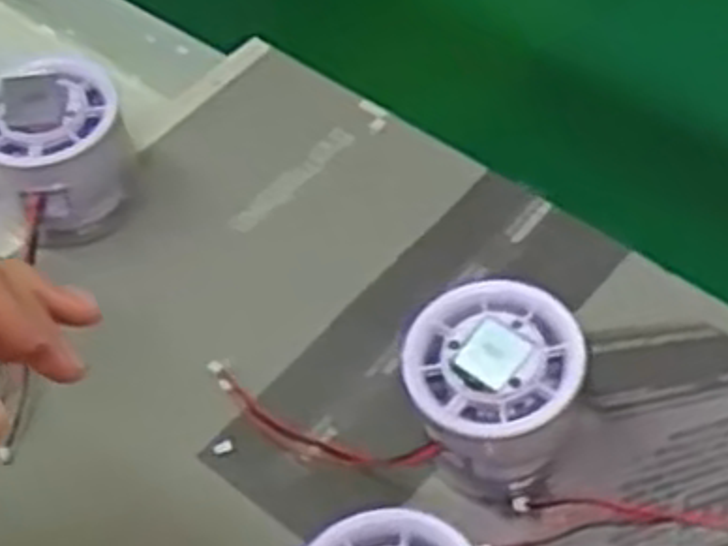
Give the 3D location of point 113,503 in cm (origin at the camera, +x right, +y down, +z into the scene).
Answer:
(-8.9, 8.2, 47.5)

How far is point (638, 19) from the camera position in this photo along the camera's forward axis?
798 millimetres

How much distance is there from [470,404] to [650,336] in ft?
0.34

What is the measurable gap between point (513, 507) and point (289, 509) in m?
0.08

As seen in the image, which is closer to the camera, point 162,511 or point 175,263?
point 162,511

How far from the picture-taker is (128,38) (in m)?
0.64

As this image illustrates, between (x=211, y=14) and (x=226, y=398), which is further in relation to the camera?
(x=211, y=14)

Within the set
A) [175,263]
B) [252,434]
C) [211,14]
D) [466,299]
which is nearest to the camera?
[466,299]

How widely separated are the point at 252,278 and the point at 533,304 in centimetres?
14.1

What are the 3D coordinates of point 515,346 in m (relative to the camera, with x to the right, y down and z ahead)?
(0.050, 0.024, 0.430)

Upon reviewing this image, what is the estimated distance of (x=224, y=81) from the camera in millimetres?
606

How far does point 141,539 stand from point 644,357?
19.3 centimetres

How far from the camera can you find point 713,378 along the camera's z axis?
0.47 m

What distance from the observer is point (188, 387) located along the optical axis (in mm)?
499

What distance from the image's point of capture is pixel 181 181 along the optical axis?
1.869ft

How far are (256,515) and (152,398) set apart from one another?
0.225ft

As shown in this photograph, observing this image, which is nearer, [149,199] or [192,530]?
[192,530]

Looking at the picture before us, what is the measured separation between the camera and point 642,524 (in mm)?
437

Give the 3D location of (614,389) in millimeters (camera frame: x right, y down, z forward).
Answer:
(93, 43, 477)

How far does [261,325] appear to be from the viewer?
0.52m

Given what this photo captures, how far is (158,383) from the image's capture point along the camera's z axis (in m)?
0.51

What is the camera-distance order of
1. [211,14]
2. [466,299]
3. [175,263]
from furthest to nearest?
[211,14] → [175,263] → [466,299]

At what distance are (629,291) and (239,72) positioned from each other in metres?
0.22
